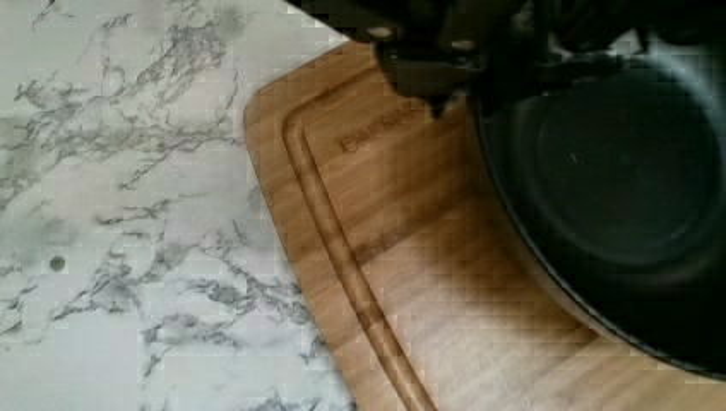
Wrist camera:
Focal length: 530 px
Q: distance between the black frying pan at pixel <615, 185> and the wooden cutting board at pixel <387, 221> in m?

~0.096 m

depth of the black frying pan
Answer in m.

~0.220 m

